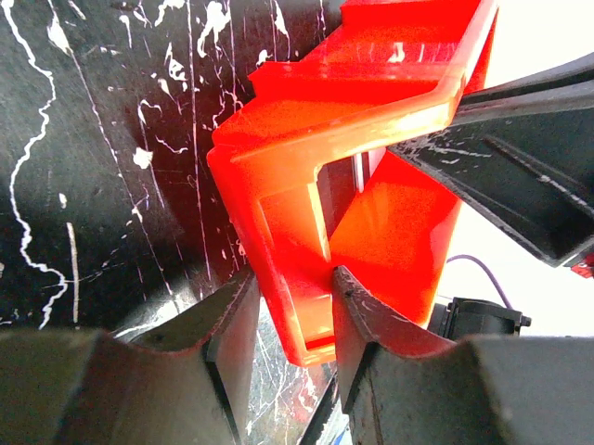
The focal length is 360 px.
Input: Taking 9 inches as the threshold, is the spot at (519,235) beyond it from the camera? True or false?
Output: false
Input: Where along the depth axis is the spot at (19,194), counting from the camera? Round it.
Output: About 3 inches.
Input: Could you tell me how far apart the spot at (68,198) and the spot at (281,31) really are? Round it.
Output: Straight line: 5 inches.
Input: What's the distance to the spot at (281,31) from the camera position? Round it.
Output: Looks like 6 inches.
